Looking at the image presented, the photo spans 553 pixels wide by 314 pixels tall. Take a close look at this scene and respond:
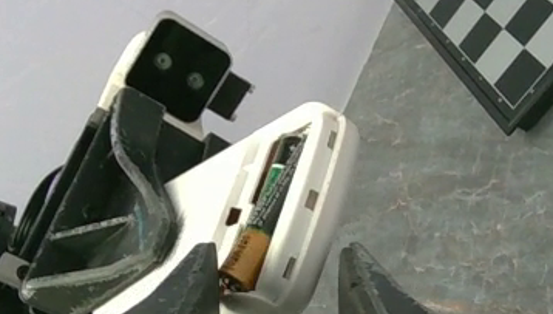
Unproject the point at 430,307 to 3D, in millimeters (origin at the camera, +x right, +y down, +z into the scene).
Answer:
(116, 113, 497)

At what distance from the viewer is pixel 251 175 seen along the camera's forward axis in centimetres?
17.8

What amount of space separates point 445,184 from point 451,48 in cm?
11.9

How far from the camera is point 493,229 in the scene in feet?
1.55

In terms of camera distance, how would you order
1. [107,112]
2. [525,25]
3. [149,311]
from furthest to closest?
[525,25], [107,112], [149,311]

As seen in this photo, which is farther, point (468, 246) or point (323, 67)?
point (323, 67)

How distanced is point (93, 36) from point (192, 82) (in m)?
0.41

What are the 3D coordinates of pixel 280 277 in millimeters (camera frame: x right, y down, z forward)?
(1, 26, 144)

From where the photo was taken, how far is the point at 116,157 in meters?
0.27

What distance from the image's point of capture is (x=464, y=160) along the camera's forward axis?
0.53m

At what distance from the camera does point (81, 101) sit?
70.5 centimetres

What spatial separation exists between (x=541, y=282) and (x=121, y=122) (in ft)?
0.95

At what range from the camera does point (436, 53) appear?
0.62 metres

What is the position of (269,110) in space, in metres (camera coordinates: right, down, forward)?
(-0.007, -0.054, 0.785)

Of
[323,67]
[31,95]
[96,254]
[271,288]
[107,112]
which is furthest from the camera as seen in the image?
[323,67]

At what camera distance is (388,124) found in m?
0.65

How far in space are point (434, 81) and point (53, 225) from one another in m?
0.43

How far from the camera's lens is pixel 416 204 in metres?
0.56

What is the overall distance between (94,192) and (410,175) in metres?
0.37

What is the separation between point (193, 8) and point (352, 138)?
0.61m

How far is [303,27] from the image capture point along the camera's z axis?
0.78 meters

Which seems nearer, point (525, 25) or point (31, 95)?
point (525, 25)

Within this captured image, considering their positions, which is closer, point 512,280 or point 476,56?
point 512,280
